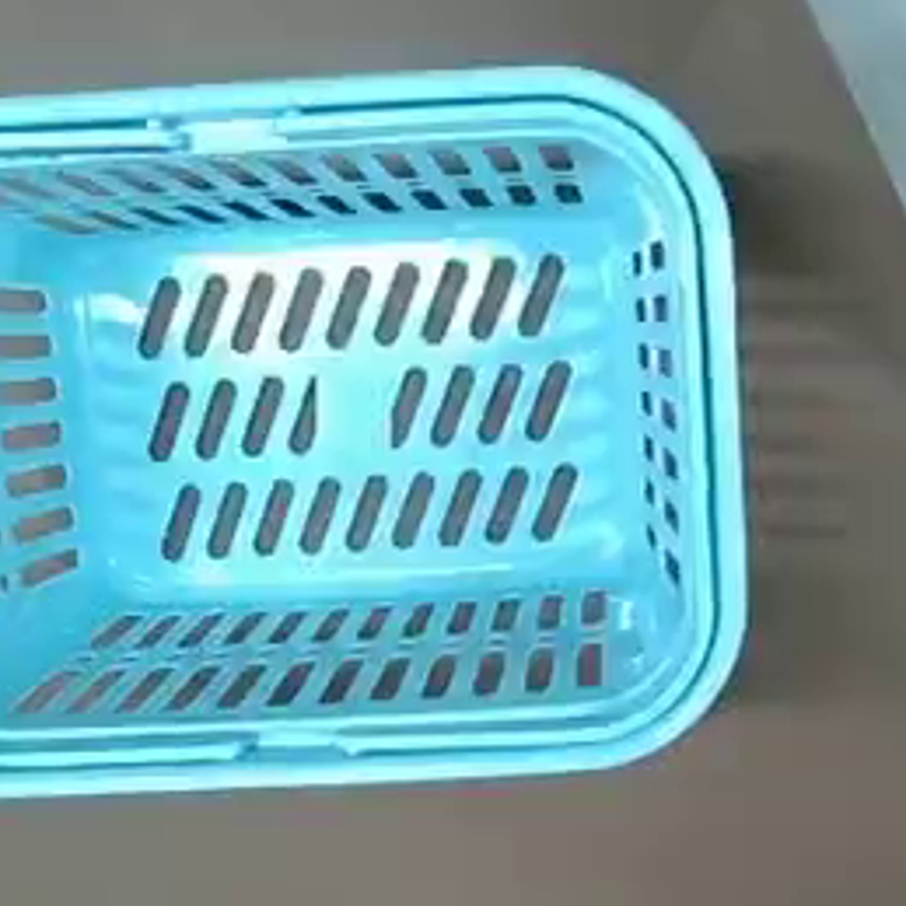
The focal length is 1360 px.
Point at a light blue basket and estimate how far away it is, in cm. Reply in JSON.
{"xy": [246, 432], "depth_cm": 62.5}
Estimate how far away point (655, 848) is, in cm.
65.9
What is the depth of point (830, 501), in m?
0.630
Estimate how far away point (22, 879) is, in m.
0.663
